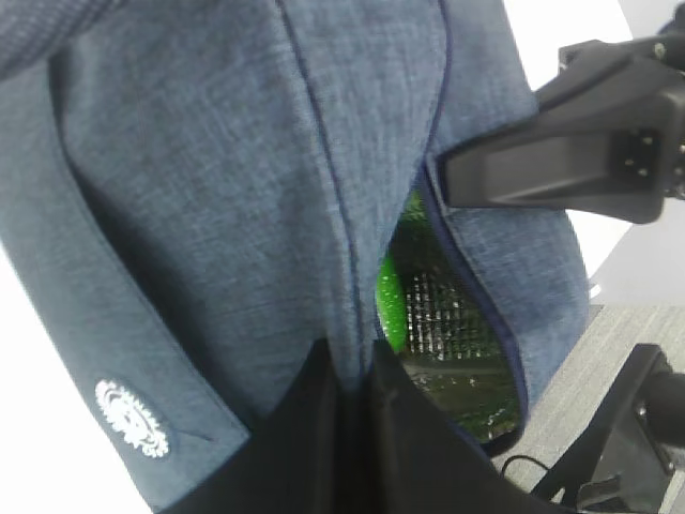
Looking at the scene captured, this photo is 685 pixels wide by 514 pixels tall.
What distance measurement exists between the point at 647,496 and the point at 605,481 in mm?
59

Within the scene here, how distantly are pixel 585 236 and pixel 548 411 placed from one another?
43.98 inches

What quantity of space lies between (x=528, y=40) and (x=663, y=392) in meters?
0.361

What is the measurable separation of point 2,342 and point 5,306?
0.057 feet

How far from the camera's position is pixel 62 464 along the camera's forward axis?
0.269 meters

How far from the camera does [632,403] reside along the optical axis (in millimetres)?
512

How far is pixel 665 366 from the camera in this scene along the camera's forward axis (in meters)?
0.541

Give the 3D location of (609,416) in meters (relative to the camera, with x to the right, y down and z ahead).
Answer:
(0.254, 0.168, 0.506)

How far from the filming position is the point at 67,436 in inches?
10.68

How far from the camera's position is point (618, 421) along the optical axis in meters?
0.504

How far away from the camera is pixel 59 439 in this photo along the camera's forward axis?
0.884ft

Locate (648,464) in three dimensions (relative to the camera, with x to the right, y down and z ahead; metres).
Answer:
(0.300, 0.221, 0.522)

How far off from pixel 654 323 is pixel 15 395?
188.0 centimetres

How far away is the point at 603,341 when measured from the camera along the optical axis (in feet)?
5.335

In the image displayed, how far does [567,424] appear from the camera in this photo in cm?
151.2

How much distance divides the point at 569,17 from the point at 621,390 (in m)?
0.377

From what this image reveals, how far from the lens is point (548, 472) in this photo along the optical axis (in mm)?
531

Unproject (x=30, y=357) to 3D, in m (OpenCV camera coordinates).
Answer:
(-0.157, 0.059, 0.267)
